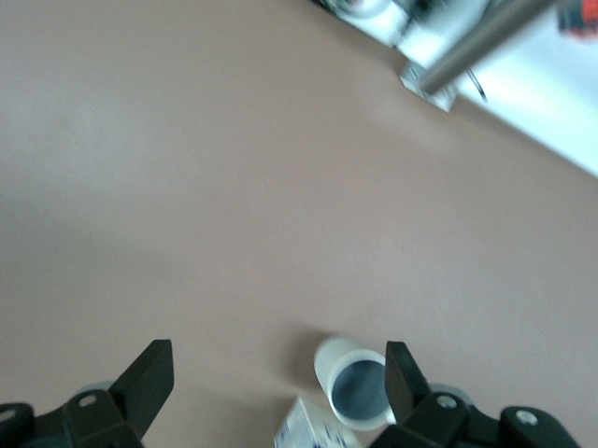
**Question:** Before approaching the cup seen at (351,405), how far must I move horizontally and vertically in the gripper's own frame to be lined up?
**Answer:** right by 71 millimeters, down by 179 millimeters

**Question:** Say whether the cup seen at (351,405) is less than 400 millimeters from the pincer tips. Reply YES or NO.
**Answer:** YES

